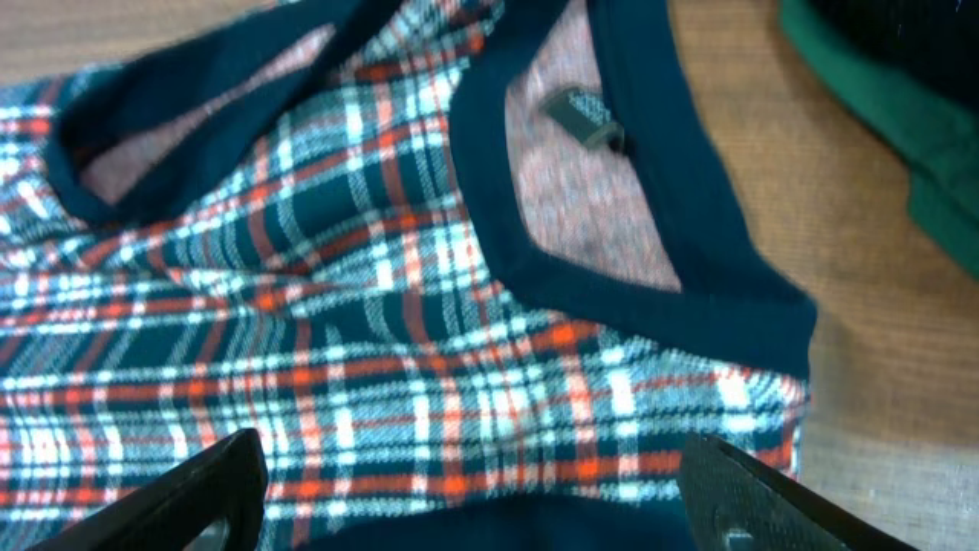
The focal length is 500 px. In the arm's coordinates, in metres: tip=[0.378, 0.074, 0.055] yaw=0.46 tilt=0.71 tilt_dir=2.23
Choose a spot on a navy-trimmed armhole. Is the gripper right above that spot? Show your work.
Navy-trimmed armhole: pixel (739, 319)
Spot straight below the gripper: (517, 438)
Offset right in the picture ≈ 0.066 m
Offset up in the picture ≈ 0.034 m
Picture right, in the arm's axes = (cos(yaw), sin(yaw)) = (cos(0.46), sin(0.46)) = (0.896, 0.444)
Picture up, in the arm's axes = (-sin(yaw), cos(yaw)) = (-0.444, 0.896)
Move = offset right × picture right + offset up × picture up = 0.066 × (0.896, 0.444) + 0.034 × (-0.444, 0.896) = (0.044, 0.060) m
New position = tip + move = (0.378, 0.074) + (0.044, 0.060) = (0.422, 0.134) m
Length of the move = √(0.044² + 0.060²) = 0.074 m
Lined up (within 0.02 m)? 0.074 ≥ 0.02, so no
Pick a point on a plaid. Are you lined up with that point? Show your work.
Plaid: pixel (300, 314)
Spot straight below the gripper: (517, 438)
Offset right in the picture ≈ -0.077 m
Offset up in the picture ≈ 0.041 m
Picture right, in the arm's axes = (cos(yaw), sin(yaw)) = (cos(0.46), sin(0.46)) = (0.896, 0.444)
Picture up, in the arm's axes = (-sin(yaw), cos(yaw)) = (-0.444, 0.896)
Move = offset right × picture right + offset up × picture up = -0.077 × (0.896, 0.444) + 0.041 × (-0.444, 0.896) = (-0.087, 0.003) m
New position = tip + move = (0.378, 0.074) + (-0.087, 0.003) = (0.291, 0.077) m
Length of the move = √((-0.087)² + 0.003²) = 0.087 m
Lined up (within 0.02 m)? 0.087 ≥ 0.02, so no
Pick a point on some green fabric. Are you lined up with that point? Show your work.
Green fabric: pixel (926, 124)
Spot straight below the gripper: (517, 438)
Offset right in the picture ≈ 0.124 m
Offset up in the picture ≈ 0.090 m
Picture right, in the arm's axes = (cos(yaw), sin(yaw)) = (cos(0.46), sin(0.46)) = (0.896, 0.444)
Picture up, in the arm's axes = (-sin(yaw), cos(yaw)) = (-0.444, 0.896)
Move = offset right × picture right + offset up × picture up = 0.124 × (0.896, 0.444) + 0.090 × (-0.444, 0.896) = (0.071, 0.136) m
New position = tip + move = (0.378, 0.074) + (0.071, 0.136) = (0.449, 0.210) m
Length of the move = √(0.071² + 0.136²) = 0.153 m
Lined up (within 0.02 m)? 0.153 ≥ 0.02, so no
